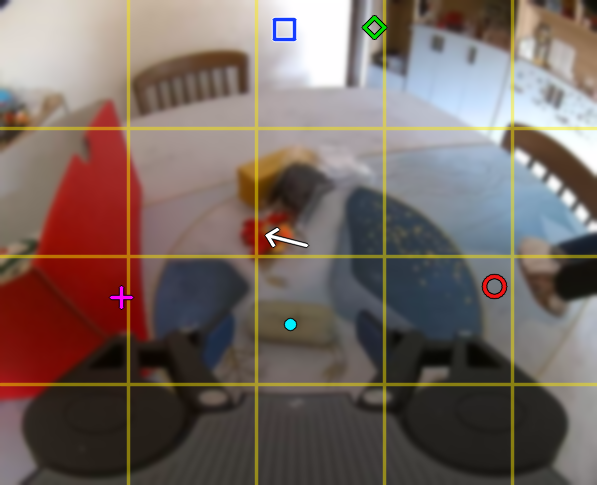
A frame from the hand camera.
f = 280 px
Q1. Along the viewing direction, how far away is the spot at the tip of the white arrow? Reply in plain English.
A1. Its depth is about 203 mm.

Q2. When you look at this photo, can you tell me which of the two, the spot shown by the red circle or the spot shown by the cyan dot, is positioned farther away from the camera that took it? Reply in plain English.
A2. The more distant is the spot shown by the red circle.

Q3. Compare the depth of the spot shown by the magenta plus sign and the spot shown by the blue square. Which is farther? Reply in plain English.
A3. The spot shown by the blue square, it's more distant.

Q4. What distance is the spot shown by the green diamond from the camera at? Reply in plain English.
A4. Its depth is about 2237 mm.

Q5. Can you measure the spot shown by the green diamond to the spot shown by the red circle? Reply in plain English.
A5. 3242 mm

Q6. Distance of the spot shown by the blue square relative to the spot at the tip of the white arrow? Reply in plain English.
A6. Estimated: 1183 mm.

